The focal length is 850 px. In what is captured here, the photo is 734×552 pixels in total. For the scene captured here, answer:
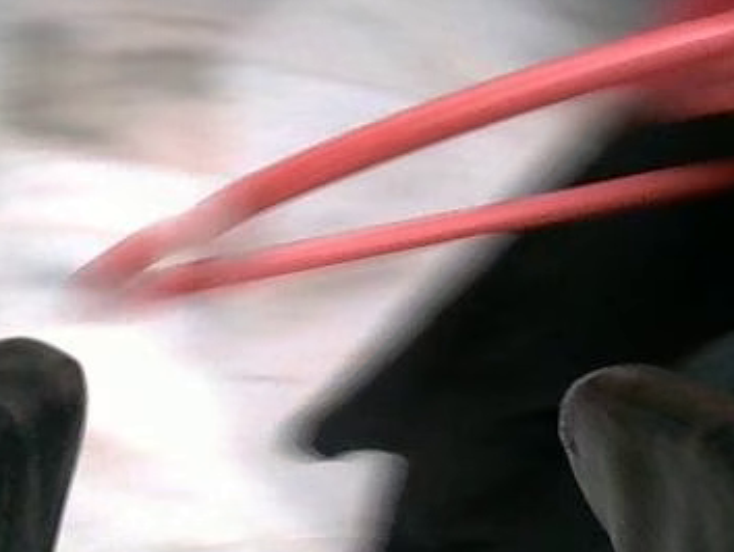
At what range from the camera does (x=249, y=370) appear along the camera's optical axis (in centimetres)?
94.9

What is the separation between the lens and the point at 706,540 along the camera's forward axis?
0.076 meters

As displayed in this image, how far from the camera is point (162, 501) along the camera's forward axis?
0.851 m

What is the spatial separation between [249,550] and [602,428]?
31.96 inches

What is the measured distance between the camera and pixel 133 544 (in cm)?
82.3

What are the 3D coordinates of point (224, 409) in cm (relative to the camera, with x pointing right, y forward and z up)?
(-15.9, 91.8, -14.9)

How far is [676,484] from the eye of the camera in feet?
0.265

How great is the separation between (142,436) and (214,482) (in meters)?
0.093

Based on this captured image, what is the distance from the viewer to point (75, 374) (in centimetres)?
10.0

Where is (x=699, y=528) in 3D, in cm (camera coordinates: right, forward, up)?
(2.9, 7.6, -2.2)

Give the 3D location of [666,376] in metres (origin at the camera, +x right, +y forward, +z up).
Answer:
(0.032, 0.095, -0.011)

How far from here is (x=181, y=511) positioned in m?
0.851

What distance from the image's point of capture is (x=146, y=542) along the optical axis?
2.714ft

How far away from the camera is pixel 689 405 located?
8.4 centimetres
